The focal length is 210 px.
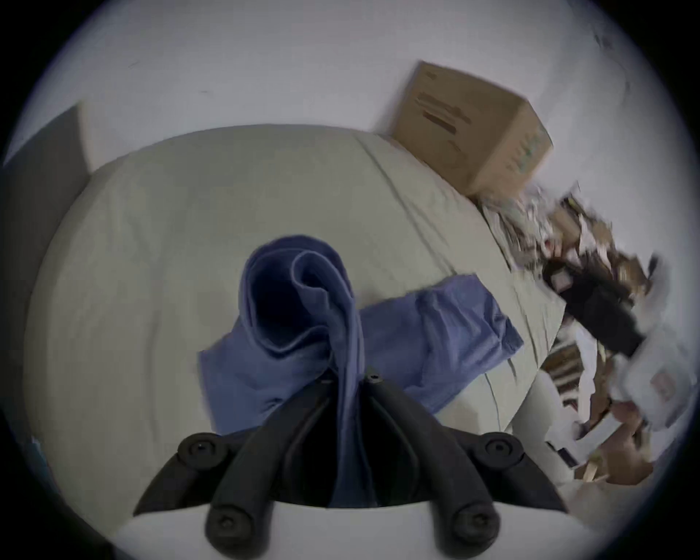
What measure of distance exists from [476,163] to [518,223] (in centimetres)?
27.2

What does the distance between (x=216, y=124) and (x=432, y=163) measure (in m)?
0.938

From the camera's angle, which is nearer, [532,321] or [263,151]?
[532,321]

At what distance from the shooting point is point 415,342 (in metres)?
0.258

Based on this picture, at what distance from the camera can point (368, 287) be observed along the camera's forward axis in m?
0.308

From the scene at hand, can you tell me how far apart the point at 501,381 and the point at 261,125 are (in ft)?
3.617

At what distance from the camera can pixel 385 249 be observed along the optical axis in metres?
0.367

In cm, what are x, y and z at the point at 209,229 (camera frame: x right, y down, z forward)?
(-24.0, -8.8, 29.3)

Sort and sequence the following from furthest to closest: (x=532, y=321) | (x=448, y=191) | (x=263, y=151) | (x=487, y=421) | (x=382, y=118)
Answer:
(x=382, y=118), (x=448, y=191), (x=263, y=151), (x=532, y=321), (x=487, y=421)

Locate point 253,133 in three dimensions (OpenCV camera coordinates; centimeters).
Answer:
(-35.4, -53.7, 57.8)

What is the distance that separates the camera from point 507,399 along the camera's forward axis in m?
0.244

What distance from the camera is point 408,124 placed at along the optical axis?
0.819 metres

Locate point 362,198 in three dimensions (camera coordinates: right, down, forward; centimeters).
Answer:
(2.9, -18.9, 45.1)

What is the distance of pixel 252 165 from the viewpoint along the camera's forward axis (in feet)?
1.434

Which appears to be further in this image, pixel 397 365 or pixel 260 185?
pixel 260 185

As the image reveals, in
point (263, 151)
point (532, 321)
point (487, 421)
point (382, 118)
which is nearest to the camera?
point (487, 421)

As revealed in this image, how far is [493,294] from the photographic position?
0.387m

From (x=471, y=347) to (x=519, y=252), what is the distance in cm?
47.3

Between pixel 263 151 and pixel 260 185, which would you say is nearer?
pixel 260 185

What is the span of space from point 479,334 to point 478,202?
2.073ft

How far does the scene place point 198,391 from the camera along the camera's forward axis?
0.546ft

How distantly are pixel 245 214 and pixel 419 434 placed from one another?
1.277 feet

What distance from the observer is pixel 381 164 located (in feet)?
2.044
